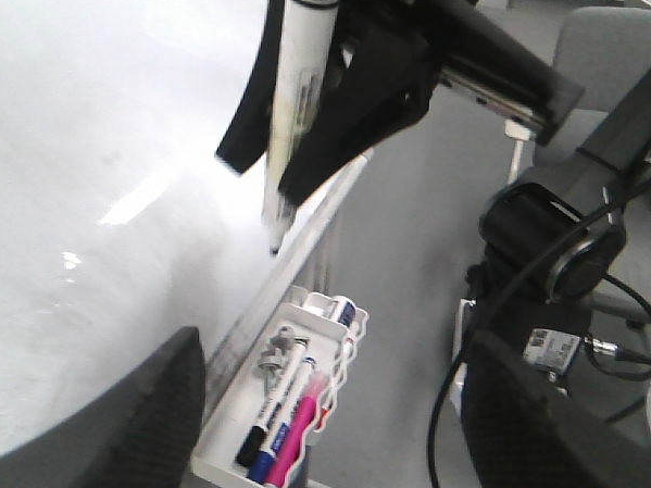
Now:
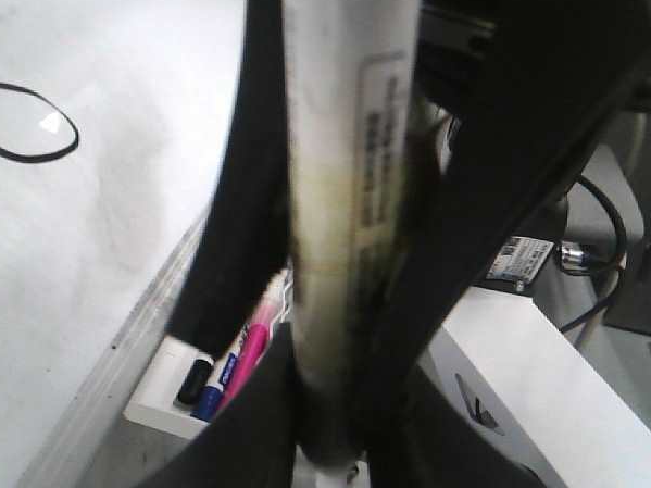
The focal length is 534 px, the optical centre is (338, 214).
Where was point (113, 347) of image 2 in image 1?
hidden
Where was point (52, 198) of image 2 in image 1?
[142, 298]
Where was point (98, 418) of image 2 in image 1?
hidden
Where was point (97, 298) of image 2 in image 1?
hidden
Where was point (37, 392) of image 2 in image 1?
hidden
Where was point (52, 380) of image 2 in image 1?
hidden
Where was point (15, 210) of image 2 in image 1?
[116, 308]
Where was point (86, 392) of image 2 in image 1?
hidden
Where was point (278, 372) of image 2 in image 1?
on the gripper
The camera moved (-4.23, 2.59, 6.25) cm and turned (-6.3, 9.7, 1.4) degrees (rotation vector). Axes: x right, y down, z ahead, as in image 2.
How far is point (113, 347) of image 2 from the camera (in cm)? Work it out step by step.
In image 1: hidden, so can't triangulate
Estimated depth ≈ 23.6 cm
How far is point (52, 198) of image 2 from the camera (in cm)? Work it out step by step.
In image 1: (142, 298)
Lens distortion: small
With the camera's turn undone = (142, 298) rotated by (6.3, -9.7, -1.4) degrees = (36, 249)
Disparity in y = 249 - 198 = 51 px
Pixels from centre = 249 - 214 = 35 px
Depth = (focal length * move down - pixels from centre * move ahead) / disparity = (534 * 2.59 - 35 * 6.25) / 51 = (1383.06 - 218.75) / 51 = 1164.31 / 51 = 22.8 cm
